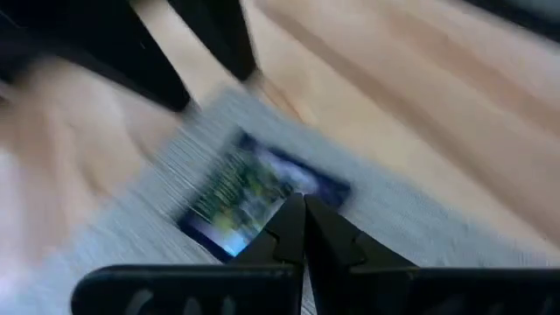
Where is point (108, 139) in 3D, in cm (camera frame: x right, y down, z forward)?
(-13.0, -1.6, 20.9)

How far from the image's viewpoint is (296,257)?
0.06 meters

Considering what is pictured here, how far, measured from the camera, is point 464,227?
12.7 centimetres

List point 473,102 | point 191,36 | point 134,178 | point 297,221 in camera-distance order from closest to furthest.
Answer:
point 297,221, point 473,102, point 134,178, point 191,36

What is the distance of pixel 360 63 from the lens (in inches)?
7.40

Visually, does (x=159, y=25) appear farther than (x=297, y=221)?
Yes

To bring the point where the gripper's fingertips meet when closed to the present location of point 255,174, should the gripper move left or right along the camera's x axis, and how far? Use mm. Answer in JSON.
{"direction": "left", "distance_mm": 26}

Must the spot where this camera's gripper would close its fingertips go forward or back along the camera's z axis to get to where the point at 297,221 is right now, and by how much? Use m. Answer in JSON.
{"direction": "back", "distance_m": 0.030}

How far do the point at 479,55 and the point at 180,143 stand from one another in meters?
0.20

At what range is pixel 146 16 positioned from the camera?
280mm

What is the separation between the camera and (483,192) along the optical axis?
132 mm

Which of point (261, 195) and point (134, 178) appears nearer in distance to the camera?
point (261, 195)

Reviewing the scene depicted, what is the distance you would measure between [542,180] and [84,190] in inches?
10.29

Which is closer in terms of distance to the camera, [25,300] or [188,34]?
[25,300]

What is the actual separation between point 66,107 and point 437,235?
292mm

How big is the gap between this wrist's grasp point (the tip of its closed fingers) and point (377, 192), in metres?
0.05

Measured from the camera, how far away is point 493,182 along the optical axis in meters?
0.13

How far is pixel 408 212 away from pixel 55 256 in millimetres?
204

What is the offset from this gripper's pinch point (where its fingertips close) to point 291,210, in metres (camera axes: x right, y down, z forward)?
(-0.007, -0.003, -0.021)

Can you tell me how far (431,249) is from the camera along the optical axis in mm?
125

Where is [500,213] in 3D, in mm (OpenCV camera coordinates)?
(98, 24, 126)

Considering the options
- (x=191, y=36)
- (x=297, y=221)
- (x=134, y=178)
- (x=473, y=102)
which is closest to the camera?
(x=297, y=221)

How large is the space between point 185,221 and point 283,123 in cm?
8.3

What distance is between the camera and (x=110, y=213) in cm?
17.6

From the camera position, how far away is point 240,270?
3.5cm

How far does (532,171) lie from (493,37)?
93mm

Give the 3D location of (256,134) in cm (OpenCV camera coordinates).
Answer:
(-1.6, -1.7, 17.9)
